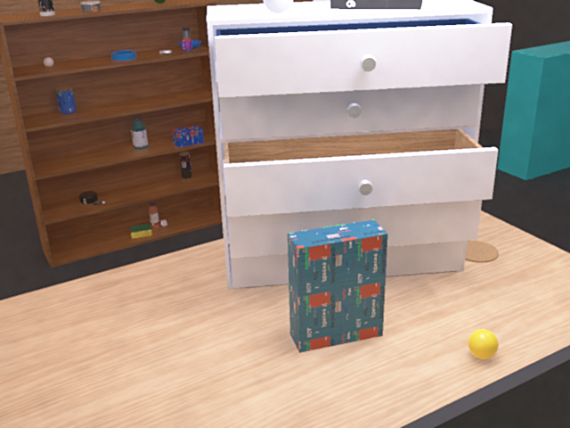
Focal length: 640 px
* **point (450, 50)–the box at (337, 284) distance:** 45 cm
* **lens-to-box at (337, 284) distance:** 113 cm
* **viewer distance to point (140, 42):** 298 cm
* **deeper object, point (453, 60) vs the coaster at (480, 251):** the coaster at (480, 251)
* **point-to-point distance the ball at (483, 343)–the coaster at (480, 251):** 41 cm
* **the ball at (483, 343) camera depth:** 112 cm
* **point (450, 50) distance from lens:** 109 cm
